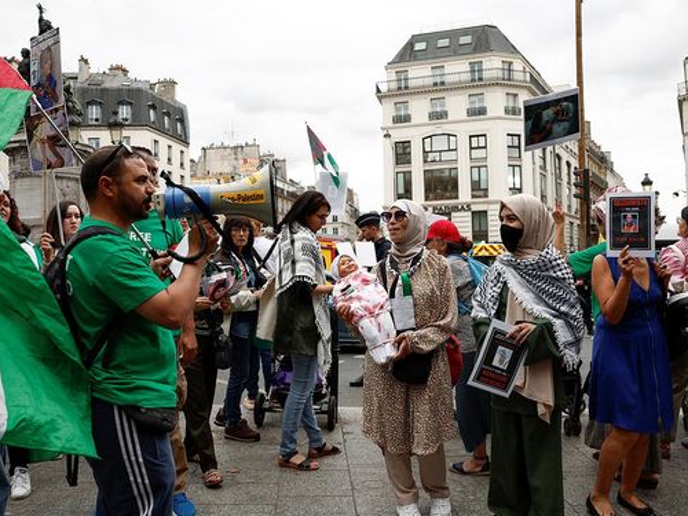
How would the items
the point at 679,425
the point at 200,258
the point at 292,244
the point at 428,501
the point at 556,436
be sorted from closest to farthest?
the point at 200,258 → the point at 556,436 → the point at 428,501 → the point at 292,244 → the point at 679,425

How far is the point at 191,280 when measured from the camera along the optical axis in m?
2.27

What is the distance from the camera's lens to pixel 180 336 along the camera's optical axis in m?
3.59

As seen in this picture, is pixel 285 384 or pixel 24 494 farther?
pixel 285 384

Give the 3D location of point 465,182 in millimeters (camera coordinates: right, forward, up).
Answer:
(10482, 54816, 6516)

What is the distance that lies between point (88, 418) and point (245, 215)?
100cm

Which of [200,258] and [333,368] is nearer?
[200,258]

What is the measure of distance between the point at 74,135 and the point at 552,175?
52.3 metres

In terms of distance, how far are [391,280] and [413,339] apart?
0.43 metres

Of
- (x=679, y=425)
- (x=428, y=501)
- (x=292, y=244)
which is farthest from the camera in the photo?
(x=679, y=425)

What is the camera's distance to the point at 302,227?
193 inches

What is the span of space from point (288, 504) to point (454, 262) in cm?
243

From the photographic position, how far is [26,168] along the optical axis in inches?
493

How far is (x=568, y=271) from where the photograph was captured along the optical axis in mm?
3511

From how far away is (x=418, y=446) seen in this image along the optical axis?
3651mm

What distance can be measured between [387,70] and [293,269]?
58274 mm

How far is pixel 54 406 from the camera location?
205 centimetres

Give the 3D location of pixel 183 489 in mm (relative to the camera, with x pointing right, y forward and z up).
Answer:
(-1027, 4099, -1481)

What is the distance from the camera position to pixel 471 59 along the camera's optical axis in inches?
2294

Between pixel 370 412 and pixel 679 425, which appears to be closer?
pixel 370 412

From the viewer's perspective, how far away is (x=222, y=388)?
27.1 ft

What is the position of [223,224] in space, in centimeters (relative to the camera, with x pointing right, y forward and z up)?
(-102, 541, 28)

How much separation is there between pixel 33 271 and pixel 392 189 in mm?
54606
